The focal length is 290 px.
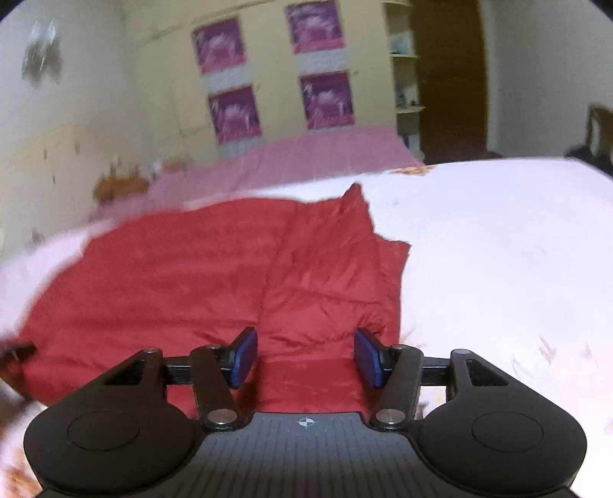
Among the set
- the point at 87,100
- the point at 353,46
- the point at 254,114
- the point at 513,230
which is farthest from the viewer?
the point at 254,114

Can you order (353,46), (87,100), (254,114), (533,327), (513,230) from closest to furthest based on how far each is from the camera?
(533,327)
(513,230)
(87,100)
(353,46)
(254,114)

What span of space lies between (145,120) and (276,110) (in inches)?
43.40

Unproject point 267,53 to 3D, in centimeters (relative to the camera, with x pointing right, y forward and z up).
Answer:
(-29.4, 168.2, 156.8)

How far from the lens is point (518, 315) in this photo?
7.21 inches

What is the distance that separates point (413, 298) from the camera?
0.221 metres

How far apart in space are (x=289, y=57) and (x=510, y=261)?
7.073ft

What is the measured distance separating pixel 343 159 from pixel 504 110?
209.3 centimetres

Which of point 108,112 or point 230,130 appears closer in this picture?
point 108,112

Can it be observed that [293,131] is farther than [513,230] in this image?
Yes

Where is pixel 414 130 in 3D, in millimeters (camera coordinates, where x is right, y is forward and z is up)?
(995, 2346, 1267)

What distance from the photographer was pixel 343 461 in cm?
5.0

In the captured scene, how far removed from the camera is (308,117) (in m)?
2.015

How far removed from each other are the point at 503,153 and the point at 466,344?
3007 millimetres

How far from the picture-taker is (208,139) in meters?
2.084

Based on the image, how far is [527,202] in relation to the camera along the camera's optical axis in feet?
1.021

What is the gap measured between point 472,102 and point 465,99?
84mm

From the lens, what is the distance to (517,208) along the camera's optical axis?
301mm

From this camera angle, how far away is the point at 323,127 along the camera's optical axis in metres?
2.061

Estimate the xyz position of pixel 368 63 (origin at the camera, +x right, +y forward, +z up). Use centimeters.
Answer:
(45.0, 171.8, 150.8)

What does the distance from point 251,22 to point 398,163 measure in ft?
5.249

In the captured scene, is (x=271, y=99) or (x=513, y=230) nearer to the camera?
(x=513, y=230)

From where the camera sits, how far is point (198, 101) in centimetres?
188.5
